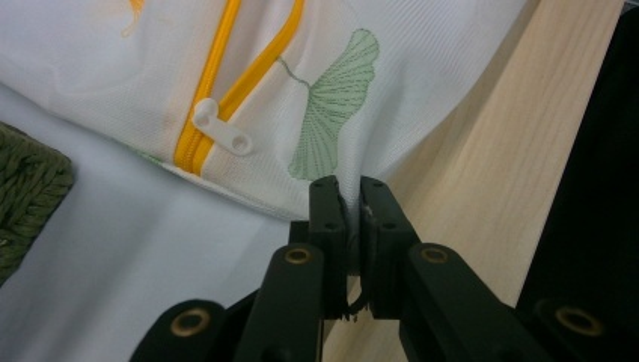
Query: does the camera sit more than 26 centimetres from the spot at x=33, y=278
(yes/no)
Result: no
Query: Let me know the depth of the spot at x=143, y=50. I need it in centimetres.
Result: I'd estimate 12.5 centimetres.
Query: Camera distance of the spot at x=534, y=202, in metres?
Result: The camera is 0.133 metres from the spot at x=534, y=202.
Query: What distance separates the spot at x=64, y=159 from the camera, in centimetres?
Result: About 12.0 centimetres from the camera.
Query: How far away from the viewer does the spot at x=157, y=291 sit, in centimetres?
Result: Its depth is about 11.8 centimetres.
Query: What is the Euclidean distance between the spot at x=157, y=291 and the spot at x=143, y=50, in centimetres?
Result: Around 9.1 centimetres.
